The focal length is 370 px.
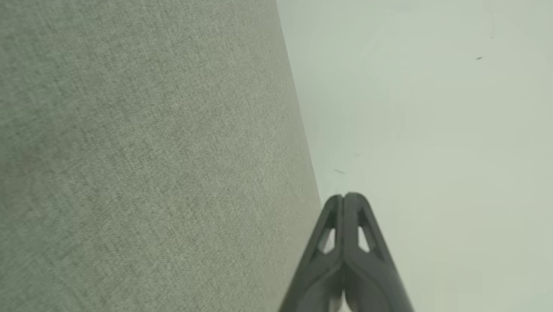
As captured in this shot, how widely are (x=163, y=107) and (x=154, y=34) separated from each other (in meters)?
0.040

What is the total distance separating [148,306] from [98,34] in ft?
0.435

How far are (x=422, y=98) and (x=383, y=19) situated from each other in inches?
4.50

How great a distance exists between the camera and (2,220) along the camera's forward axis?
13.7 centimetres

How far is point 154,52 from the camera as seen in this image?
0.728 feet

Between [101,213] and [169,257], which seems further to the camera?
[169,257]

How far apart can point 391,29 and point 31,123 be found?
1.394ft

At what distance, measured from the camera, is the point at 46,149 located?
15.6cm

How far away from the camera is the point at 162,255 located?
20.5cm

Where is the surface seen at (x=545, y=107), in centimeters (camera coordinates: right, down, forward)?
(35.1, -6.7, 43.4)

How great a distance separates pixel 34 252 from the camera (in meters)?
0.145

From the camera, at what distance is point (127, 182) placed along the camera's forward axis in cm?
19.1

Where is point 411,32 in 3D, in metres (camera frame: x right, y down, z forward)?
(0.173, -0.159, 0.463)

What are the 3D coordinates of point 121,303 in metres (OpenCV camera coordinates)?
(-0.072, 0.069, 0.177)

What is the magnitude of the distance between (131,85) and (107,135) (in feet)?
0.105

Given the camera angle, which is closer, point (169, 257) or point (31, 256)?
point (31, 256)

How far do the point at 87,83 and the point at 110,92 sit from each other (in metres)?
0.013

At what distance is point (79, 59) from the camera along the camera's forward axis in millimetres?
174

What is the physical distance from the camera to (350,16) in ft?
1.580

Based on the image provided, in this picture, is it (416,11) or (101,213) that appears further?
(416,11)

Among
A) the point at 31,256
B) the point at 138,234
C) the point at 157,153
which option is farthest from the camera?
the point at 157,153

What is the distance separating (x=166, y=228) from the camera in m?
0.211

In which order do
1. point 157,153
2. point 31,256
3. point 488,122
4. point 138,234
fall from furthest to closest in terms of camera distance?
point 488,122, point 157,153, point 138,234, point 31,256
